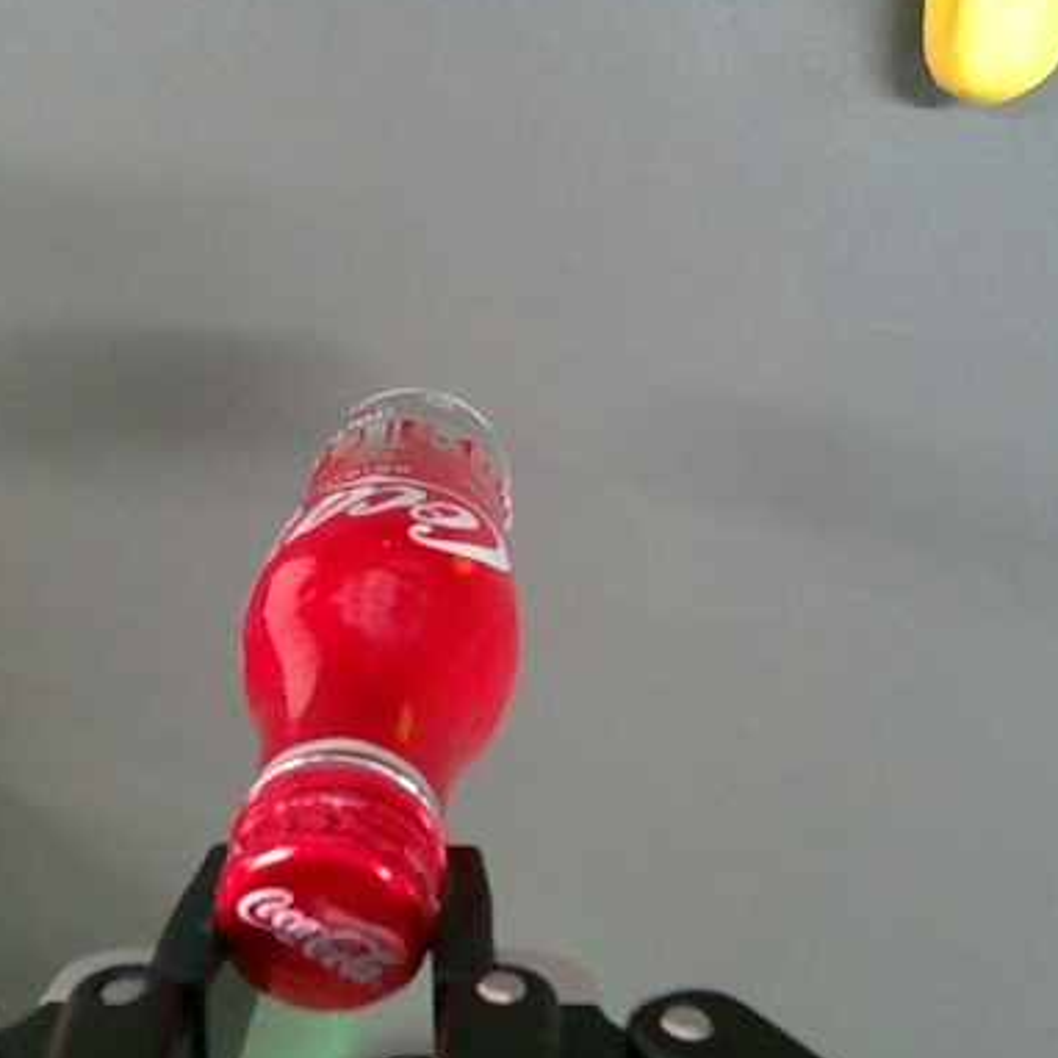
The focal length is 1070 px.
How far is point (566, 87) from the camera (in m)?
0.426
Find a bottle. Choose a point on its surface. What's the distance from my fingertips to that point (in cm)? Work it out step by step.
Where the fingertips would meet: at (328, 907), depth ≈ 15.5 cm
Bottle: at (383, 652), depth ≈ 15.4 cm
Ahead = object depth - fingertip depth = 15.4 - 15.5 = -0.1 cm
Right of the fingertips ≈ 0.8 cm
Down from the fingertips ≈ -3.7 cm
Straight-line distance = √(ahead² + right² + down²) = √((-0.1)² + 0.8² + (-3.7)²) = 3.8 cm
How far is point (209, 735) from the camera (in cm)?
59.2
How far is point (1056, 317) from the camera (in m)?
0.458
